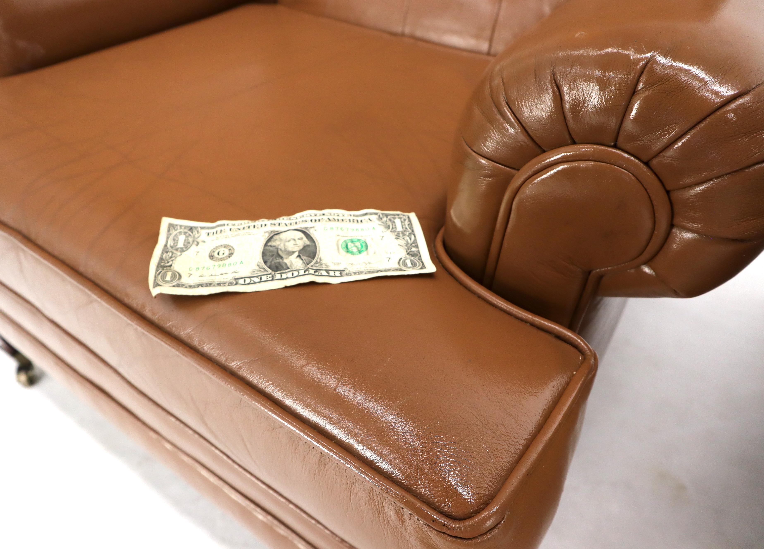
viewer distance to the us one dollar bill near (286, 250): 43.6 cm
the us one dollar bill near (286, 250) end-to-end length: 15.3 cm
